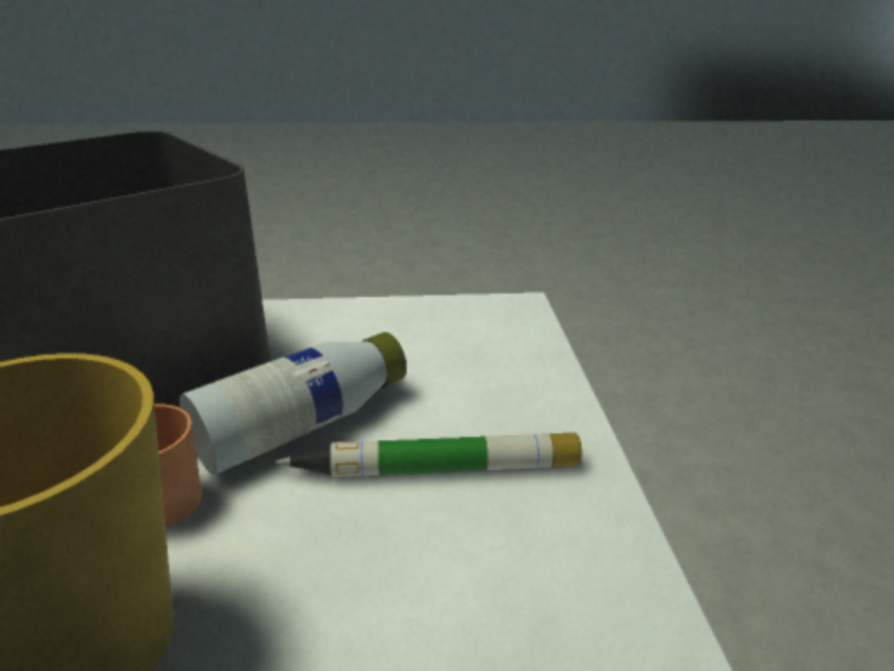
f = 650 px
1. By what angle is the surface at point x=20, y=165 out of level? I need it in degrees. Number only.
90
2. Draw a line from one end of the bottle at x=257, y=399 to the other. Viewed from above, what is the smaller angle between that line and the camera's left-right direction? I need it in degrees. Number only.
40
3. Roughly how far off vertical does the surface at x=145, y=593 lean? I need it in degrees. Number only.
7
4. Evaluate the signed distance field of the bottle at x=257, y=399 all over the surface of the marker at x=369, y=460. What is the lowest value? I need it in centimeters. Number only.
0.9
